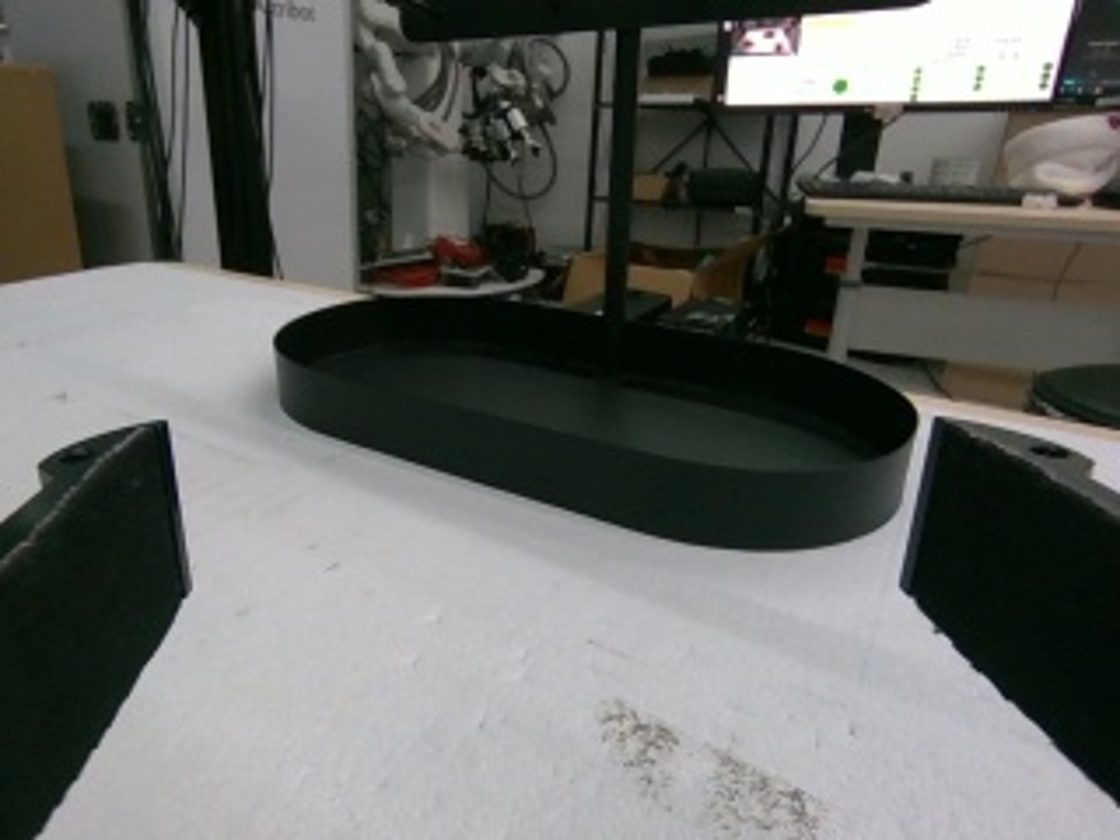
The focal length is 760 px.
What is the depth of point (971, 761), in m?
0.17
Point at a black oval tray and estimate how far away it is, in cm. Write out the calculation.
Pixel: (715, 442)
Edge pixels: (277, 364), (905, 475)
Apparent span = √((905 − 277)² + (475 − 364)²) = 638 px
Actual span ≈ 25.4 cm
Depth = focal length × actual span / apparent span = 760 × 25.4 / 638 = 30.3 cm
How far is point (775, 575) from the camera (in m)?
0.24
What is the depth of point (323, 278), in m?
2.75
